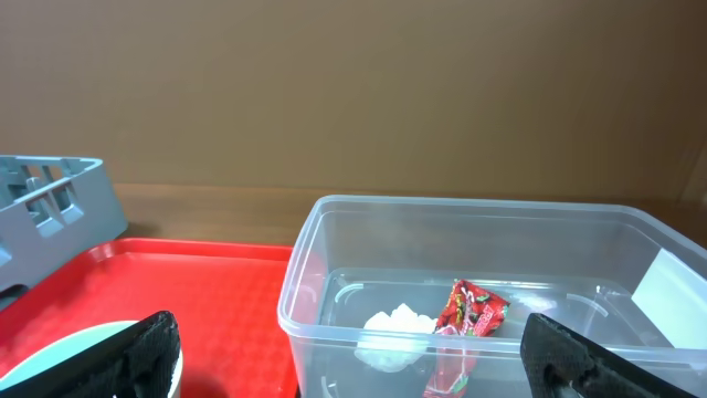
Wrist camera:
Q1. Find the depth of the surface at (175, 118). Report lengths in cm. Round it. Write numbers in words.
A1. Sixty centimetres

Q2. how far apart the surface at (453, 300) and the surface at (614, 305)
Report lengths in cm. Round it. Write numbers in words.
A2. Seventeen centimetres

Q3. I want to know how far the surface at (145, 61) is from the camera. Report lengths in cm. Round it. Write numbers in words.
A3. Fifty-six centimetres

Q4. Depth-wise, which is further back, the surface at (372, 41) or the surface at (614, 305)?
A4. The surface at (372, 41)

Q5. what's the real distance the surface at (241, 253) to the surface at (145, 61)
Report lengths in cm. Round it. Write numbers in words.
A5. Thirty-seven centimetres

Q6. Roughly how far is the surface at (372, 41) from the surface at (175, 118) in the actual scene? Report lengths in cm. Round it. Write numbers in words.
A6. Thirty-five centimetres

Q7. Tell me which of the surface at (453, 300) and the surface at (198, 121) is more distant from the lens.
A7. The surface at (198, 121)

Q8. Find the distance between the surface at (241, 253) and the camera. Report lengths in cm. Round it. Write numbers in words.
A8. Forty-three centimetres

